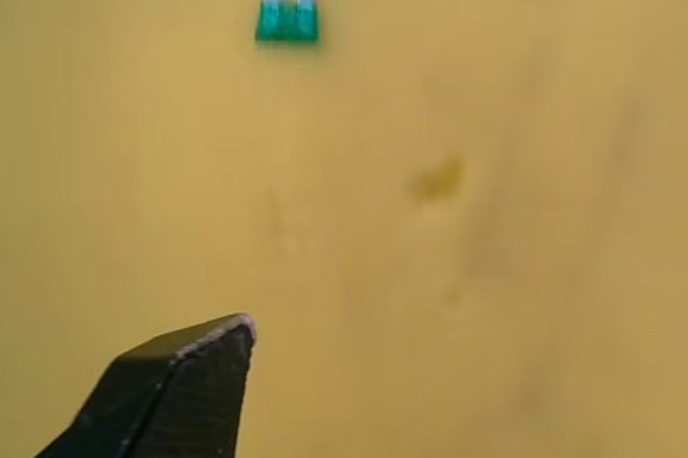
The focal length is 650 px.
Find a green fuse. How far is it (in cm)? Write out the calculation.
Location: (286, 16)
Edge pixels: (259, 16), (318, 16)
Size in the image = 318 - 259 = 59 px
Physical size ≈ 1.8 cm
Depth = focal length × physical size / size in the image = 650 × 1.8 / 59 = 19.8 cm
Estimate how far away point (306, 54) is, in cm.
20.5
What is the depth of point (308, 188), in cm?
19.4
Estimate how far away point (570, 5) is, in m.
0.22
